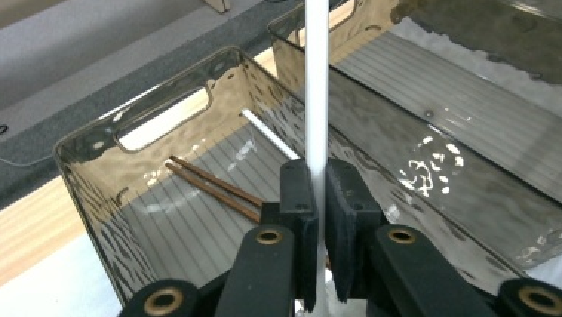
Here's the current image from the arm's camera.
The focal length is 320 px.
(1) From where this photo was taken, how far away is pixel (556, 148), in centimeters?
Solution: About 25.7cm
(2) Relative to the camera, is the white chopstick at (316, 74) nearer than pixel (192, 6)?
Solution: Yes
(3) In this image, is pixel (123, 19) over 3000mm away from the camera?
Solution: No
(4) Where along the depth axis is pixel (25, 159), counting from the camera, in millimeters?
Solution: About 1213mm
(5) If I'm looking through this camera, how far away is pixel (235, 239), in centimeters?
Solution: About 24.6cm
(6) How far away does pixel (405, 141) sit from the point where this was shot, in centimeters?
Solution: About 22.1cm
